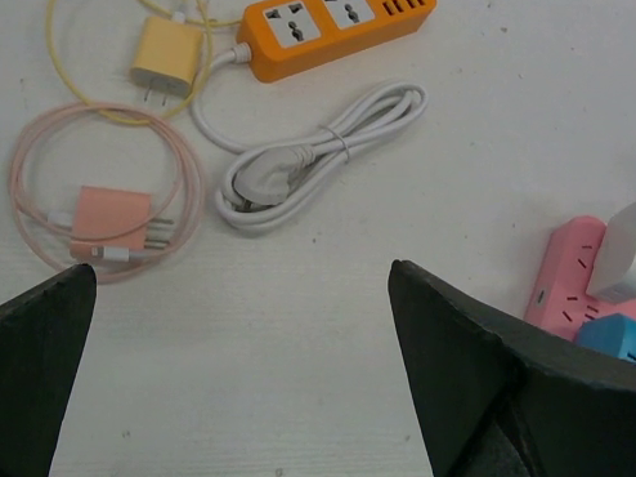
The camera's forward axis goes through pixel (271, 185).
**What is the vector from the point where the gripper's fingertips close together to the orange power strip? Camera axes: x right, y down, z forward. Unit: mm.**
30, -136, 211

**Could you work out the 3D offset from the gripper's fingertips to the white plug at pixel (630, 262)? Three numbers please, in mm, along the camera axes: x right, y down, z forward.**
229, 22, 157

